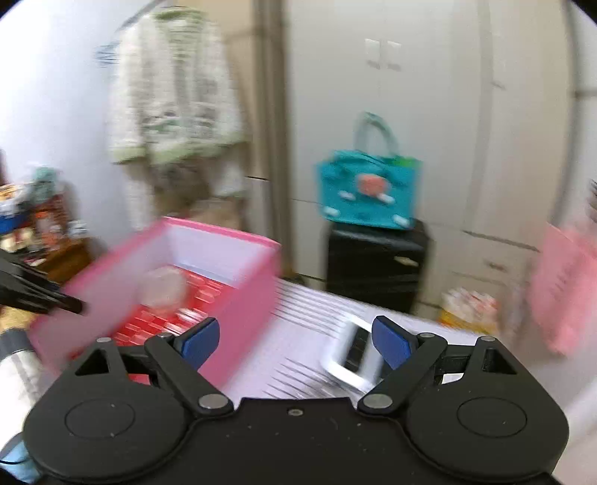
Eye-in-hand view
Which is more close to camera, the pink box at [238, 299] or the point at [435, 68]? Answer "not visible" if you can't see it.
For the pink box at [238, 299] versus the point at [435, 68], closer to the camera is the pink box at [238, 299].

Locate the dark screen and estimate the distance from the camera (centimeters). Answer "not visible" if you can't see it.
[354, 354], 31.1 cm

